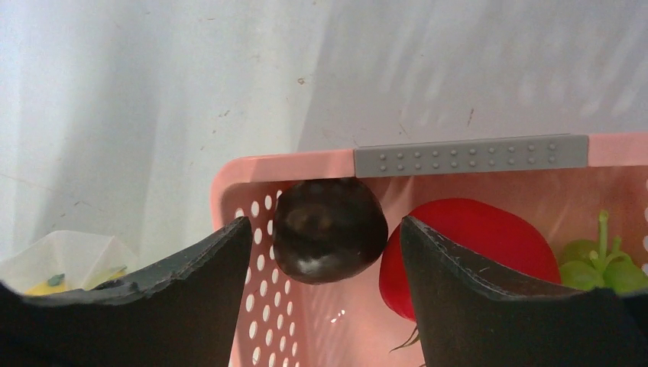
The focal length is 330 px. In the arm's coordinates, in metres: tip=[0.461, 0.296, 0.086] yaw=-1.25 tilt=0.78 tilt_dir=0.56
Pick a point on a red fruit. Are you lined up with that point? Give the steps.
Red fruit: pixel (482, 227)
Going straight down, the gripper lands at: (325, 222)
Offset right in the image ≈ 0.068 m
Offset up in the image ≈ -0.001 m
Image right, in the arm's axes = (cos(yaw), sin(yaw)) = (cos(-1.25), sin(-1.25)) = (0.315, -0.949)
Image up, in the arm's axes = (-sin(yaw), cos(yaw)) = (0.949, 0.315)
Move = offset right × image right + offset up × image up = 0.068 × (0.315, -0.949) + (-0.001) × (0.949, 0.315) = (0.020, -0.065) m
Target = tip + move = (0.461, 0.296) + (0.020, -0.065) = (0.481, 0.231) m
Length of the move = √(0.020² + (-0.065)²) = 0.068 m
Lined up (within 0.02 m)? 0.068 ≥ 0.02, so no
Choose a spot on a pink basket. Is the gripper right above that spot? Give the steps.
Pink basket: pixel (327, 325)
Going straight down, the gripper lands at: (325, 222)
Offset right in the image ≈ -0.016 m
Offset up in the image ≈ -0.093 m
Image right, in the arm's axes = (cos(yaw), sin(yaw)) = (cos(-1.25), sin(-1.25)) = (0.315, -0.949)
Image up, in the arm's axes = (-sin(yaw), cos(yaw)) = (0.949, 0.315)
Move = offset right × image right + offset up × image up = -0.016 × (0.315, -0.949) + (-0.093) × (0.949, 0.315) = (-0.093, -0.014) m
Target = tip + move = (0.461, 0.296) + (-0.093, -0.014) = (0.368, 0.282) m
Length of the move = √((-0.093)² + (-0.014)²) = 0.094 m
Lined up (within 0.02 m)? 0.094 ≥ 0.02, so no
